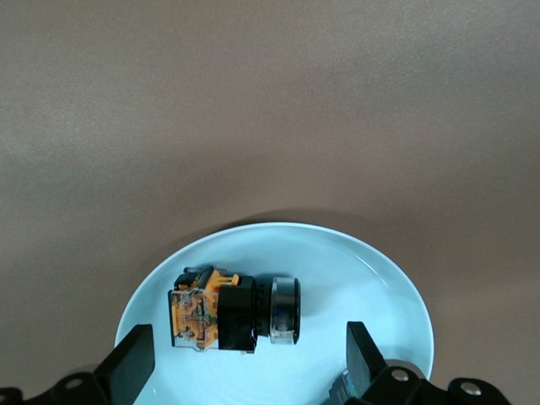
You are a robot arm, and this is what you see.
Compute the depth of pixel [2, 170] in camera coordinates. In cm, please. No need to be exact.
17cm

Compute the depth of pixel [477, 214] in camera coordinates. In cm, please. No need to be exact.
18cm

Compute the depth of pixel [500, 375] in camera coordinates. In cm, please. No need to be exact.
22cm

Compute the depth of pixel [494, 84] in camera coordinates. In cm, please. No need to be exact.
16cm

